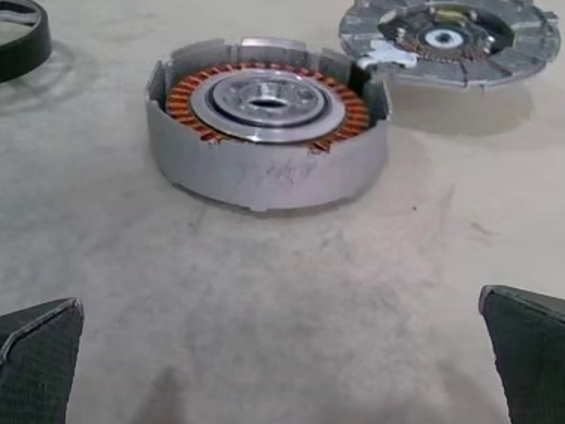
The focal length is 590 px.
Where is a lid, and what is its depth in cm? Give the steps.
Position in the image: (433, 33)
Edges: (341, 24), (559, 42)
Span in the image = sqrt((559 - 341)^2 + (42 - 24)^2) = 219 px
Physical span ≈ 9.3 cm
Distance from the camera = focal length * physical span / span in the image = 590 * 9.3 / 219 = 25.1 cm
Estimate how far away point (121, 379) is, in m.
0.151
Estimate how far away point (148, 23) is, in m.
0.336
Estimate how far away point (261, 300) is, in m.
0.174
